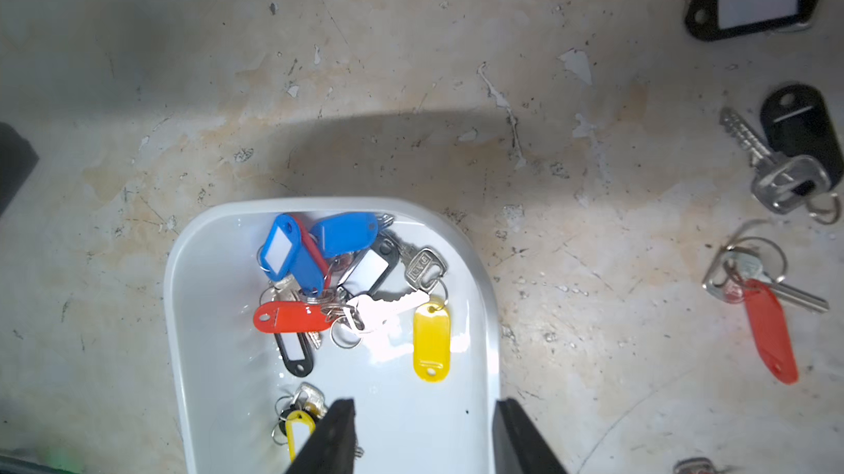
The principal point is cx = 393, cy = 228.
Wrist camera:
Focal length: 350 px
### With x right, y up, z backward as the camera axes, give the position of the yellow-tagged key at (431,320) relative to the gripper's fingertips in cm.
(1.3, -0.4, -11.2)

